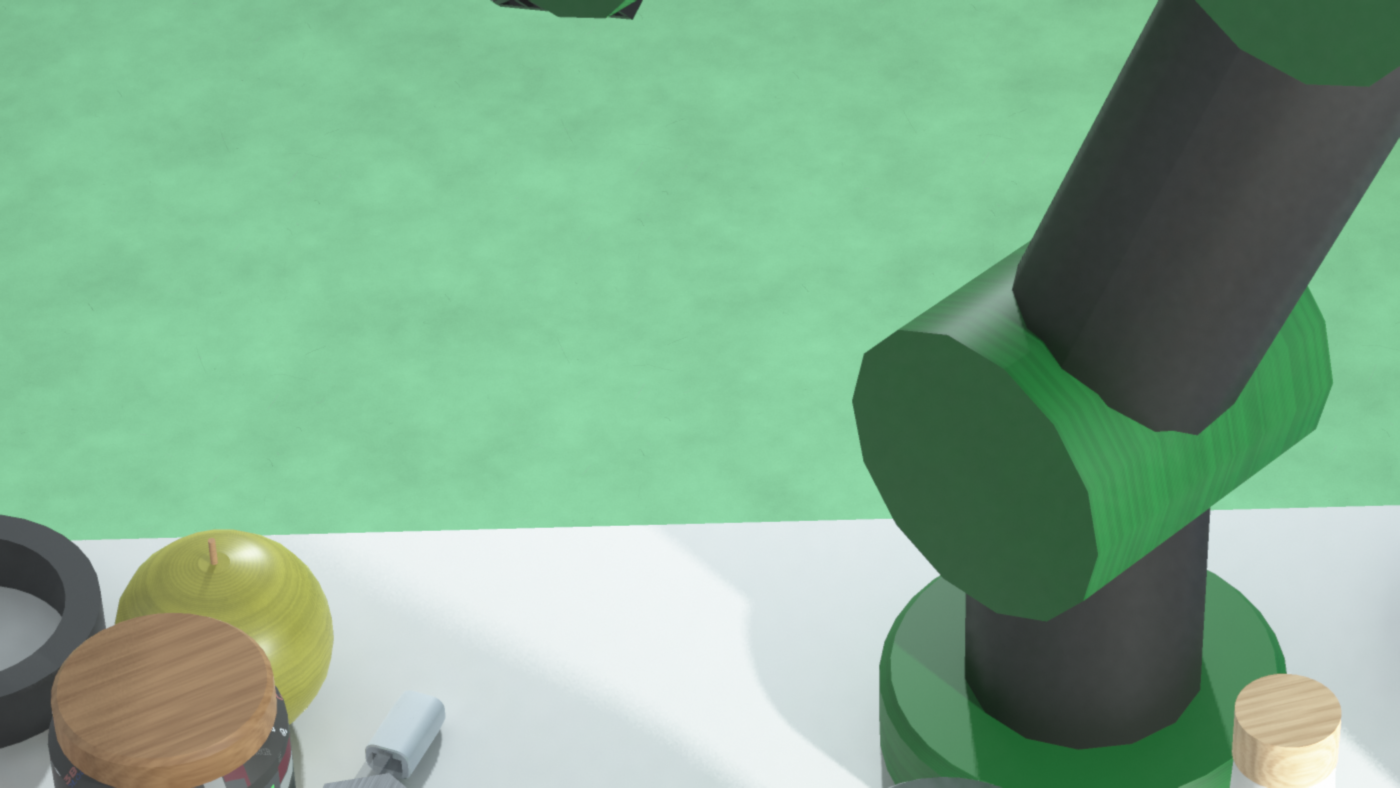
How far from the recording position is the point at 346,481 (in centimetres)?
309.6

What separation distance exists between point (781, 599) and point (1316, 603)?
19.2cm

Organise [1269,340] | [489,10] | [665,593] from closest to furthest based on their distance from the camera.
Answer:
[1269,340] < [665,593] < [489,10]

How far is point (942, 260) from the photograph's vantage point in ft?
10.670

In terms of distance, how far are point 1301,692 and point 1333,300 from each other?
1.858m

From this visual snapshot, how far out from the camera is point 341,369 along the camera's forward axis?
3181mm

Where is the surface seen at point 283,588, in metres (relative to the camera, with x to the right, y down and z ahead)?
(-0.143, 0.067, 1.666)

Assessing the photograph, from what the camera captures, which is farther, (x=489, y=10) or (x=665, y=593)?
(x=489, y=10)

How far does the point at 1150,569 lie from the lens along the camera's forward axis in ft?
5.218

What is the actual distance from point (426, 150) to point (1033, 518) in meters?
1.851

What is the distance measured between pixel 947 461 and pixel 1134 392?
0.077 m

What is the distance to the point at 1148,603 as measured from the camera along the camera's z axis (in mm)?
1600

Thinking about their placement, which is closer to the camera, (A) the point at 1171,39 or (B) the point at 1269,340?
(A) the point at 1171,39

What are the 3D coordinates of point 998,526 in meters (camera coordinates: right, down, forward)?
(0.096, 0.043, 1.561)

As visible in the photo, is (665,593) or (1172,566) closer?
(1172,566)

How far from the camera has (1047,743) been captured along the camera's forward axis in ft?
5.380

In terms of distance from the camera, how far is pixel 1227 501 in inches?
120.45

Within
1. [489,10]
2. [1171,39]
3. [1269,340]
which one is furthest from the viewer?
[489,10]

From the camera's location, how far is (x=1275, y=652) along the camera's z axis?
167.2 cm

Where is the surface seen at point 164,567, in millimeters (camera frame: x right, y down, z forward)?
(-185, 60, 1670)

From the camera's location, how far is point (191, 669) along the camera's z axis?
5.086ft

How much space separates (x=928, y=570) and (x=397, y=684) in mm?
198

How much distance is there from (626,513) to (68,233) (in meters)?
0.486
